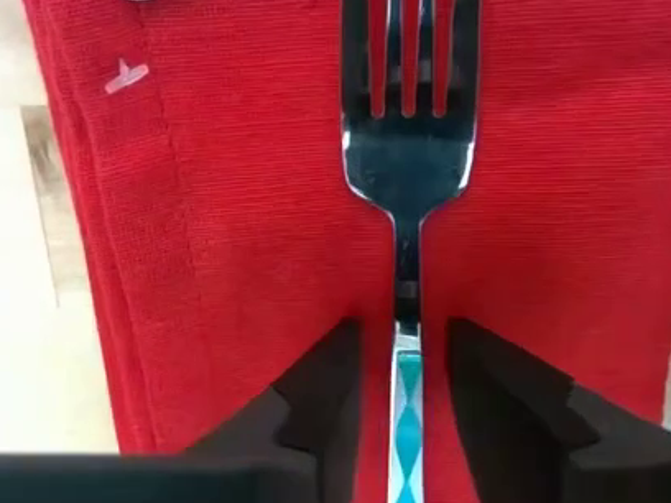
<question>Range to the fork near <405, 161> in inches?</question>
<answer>3.6</answer>
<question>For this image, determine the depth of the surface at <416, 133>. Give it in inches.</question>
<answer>3.6</answer>
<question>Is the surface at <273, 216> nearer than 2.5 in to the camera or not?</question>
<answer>no</answer>
